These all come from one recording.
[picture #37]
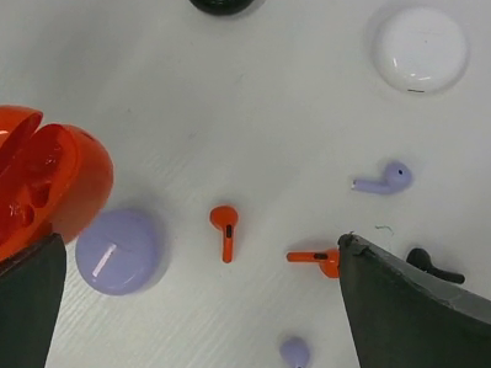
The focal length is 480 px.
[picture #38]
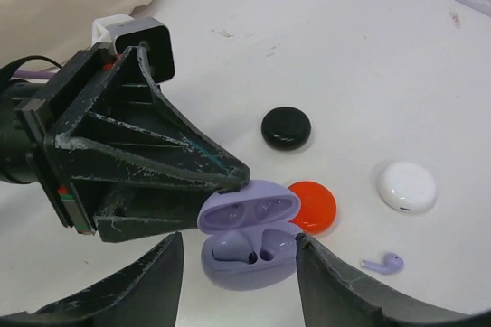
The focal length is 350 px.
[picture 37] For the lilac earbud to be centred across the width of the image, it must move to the left.
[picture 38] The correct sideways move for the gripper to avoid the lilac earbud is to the left.
